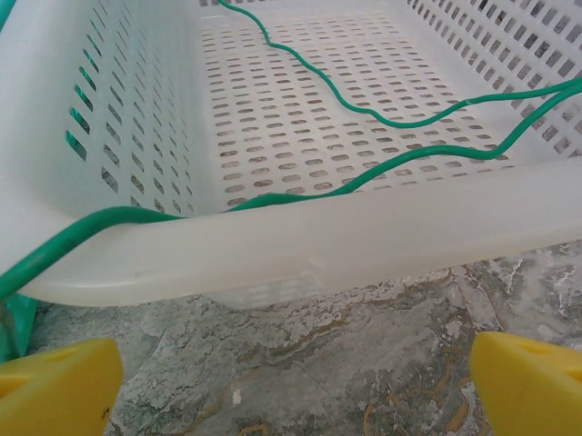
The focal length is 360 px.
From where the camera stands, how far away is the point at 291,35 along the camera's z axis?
0.300 metres

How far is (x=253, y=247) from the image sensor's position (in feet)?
0.178

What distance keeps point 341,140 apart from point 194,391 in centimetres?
15.6

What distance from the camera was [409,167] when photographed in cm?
20.3

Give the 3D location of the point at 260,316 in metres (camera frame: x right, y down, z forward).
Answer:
(-0.014, 0.043, 0.156)

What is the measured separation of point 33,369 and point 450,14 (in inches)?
12.87

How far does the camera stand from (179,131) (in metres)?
0.185

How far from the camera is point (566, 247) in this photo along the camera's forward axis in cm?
18.0

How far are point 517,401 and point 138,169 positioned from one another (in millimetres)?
128

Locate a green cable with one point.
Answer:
(54,245)

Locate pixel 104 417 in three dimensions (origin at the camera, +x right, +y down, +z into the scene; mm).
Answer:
(-47, 50, 88)

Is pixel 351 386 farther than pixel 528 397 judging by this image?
Yes

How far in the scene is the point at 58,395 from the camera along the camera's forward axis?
71 mm

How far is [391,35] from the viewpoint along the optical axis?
11.91 inches

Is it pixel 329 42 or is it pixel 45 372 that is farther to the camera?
pixel 329 42

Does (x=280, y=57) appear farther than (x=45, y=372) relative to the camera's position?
Yes

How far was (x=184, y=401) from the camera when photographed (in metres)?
0.135

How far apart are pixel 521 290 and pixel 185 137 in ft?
0.607
